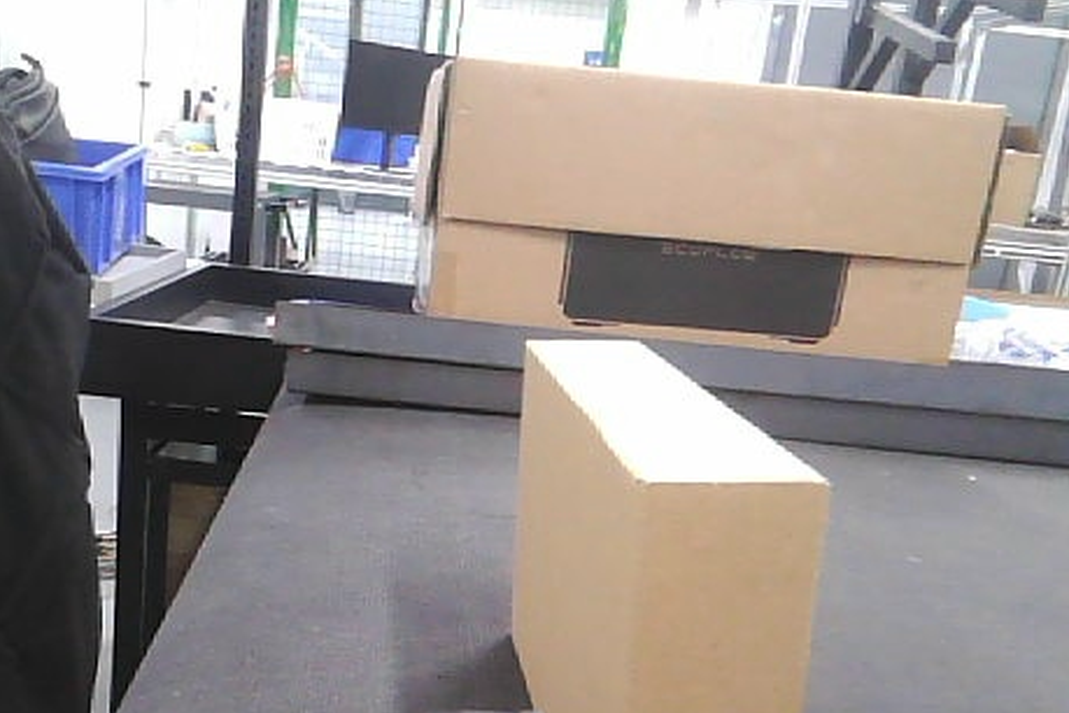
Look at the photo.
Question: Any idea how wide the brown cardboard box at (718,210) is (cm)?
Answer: Approx. 21.0 cm

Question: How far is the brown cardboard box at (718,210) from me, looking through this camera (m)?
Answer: Approx. 0.963 m

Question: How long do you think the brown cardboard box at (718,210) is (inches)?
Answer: Approx. 18.7 in

